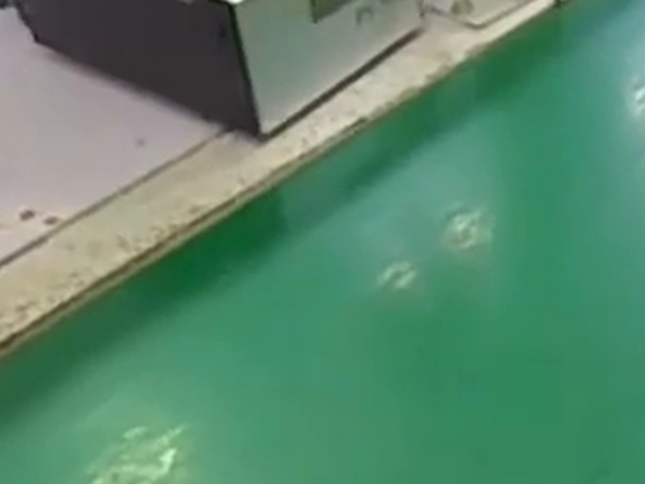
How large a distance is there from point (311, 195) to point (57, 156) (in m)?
0.127

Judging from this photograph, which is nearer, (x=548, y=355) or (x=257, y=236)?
(x=257, y=236)

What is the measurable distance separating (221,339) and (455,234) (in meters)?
0.148

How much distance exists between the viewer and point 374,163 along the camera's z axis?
2.250 ft

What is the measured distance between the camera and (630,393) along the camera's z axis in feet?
2.430

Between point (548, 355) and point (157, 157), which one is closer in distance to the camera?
point (157, 157)

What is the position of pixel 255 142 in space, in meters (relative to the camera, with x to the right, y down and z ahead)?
(-0.032, -0.048, 0.644)

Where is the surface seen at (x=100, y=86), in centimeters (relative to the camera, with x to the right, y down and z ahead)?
(-11.6, -8.2, 69.9)

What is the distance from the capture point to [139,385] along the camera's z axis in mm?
615

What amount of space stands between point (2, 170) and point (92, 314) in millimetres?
116

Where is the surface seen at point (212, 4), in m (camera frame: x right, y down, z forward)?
(-0.051, -0.110, 0.612)

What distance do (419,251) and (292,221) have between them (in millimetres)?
82

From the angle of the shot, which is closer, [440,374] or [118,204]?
[118,204]

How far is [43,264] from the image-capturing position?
23.41 inches

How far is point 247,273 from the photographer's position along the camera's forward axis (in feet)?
2.121

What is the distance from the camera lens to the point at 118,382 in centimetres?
60.7

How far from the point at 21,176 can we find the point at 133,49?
0.086m

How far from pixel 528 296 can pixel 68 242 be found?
0.263m

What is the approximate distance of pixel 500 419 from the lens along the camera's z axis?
72.5 cm

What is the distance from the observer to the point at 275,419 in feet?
2.201

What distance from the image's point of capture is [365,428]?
698 mm
